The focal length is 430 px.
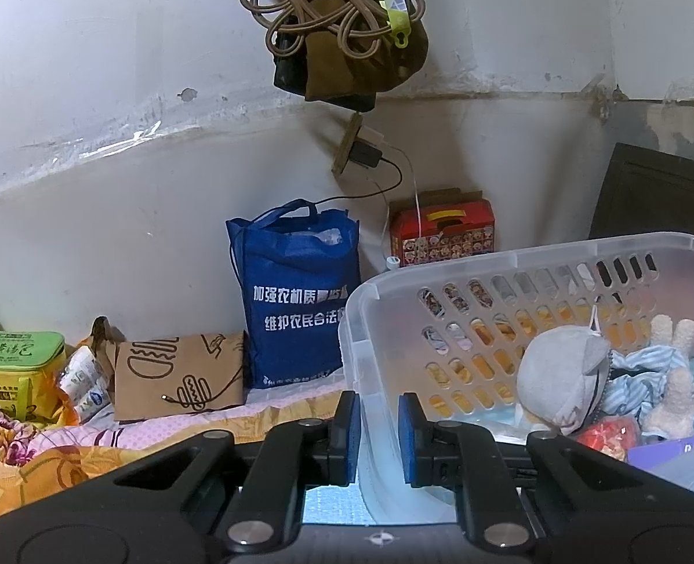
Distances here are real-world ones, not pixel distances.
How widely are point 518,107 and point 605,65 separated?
394 millimetres

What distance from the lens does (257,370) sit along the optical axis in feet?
2.982

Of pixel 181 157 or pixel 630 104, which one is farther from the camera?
pixel 630 104

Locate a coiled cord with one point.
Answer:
(330,6)

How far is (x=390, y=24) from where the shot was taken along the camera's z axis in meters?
0.600

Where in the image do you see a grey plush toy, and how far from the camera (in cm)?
(563, 377), 22.1 cm

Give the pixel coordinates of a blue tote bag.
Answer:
(295, 301)

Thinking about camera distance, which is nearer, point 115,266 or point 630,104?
point 115,266

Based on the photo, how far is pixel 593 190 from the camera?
1.178 meters

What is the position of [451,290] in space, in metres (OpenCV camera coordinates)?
(0.066, 0.005, 0.268)

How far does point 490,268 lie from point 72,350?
979mm

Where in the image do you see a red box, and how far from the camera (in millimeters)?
(441, 235), 1012 millimeters

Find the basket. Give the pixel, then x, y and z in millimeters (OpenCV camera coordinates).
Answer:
(493,266), at (94, -10, 267)

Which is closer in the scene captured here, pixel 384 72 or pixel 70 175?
pixel 384 72

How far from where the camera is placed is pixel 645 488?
57 millimetres

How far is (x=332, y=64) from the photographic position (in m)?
0.647

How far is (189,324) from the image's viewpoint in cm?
96.4

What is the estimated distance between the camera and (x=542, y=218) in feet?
3.798

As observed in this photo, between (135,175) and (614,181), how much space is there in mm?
1274

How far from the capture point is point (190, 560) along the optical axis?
0.166ft

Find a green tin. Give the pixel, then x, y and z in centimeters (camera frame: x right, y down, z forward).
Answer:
[8, 365], at (-73.1, 16.2, 70.5)

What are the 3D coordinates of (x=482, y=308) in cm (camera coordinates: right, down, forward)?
(8.8, 1.7, 27.2)

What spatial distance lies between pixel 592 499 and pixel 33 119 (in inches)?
40.90
